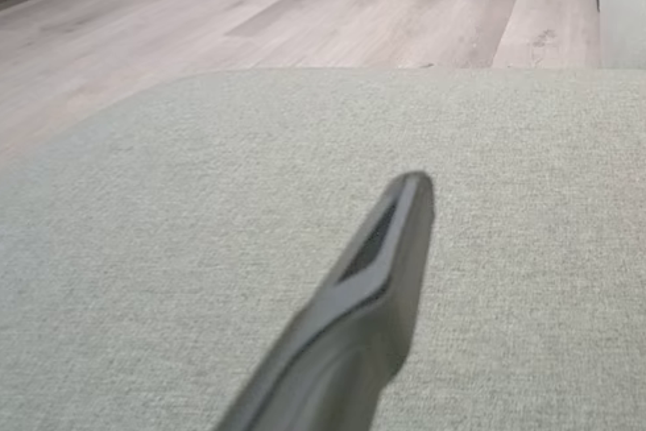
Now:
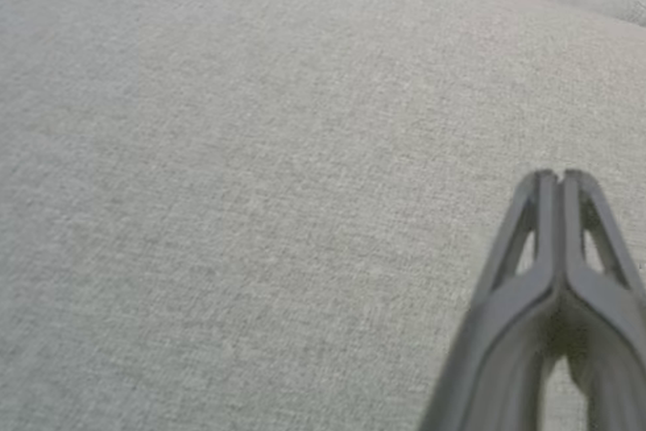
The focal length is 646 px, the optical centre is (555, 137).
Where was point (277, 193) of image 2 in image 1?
hidden
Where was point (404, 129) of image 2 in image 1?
[452, 242]
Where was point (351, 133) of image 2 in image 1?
hidden
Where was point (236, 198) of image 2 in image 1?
hidden
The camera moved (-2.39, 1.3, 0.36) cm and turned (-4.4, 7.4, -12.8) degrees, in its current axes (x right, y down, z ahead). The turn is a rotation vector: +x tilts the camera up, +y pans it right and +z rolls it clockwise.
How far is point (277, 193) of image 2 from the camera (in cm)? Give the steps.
Same point in image 1: hidden, so can't triangulate
Depth ≈ 22.5 cm
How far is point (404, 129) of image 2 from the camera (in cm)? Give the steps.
Same point in image 1: (452, 242)
Lens distortion: small
Corrected for the turn = (452, 242) rotated by (4.4, -7.4, 12.8) degrees = (350, 159)
Shift in x = 350 - 404 = -54 px
Pixels from centre = 350 - 555 = -205 px
Depth = (focal length · move right - pixels from centre · move ahead) / shift = (646 · (-2.39) - (-205) · 0.36) / (-54) = (-1543.94 - (-73.8)) / (-54) = -1470.14 / (-54) = 27.2 cm
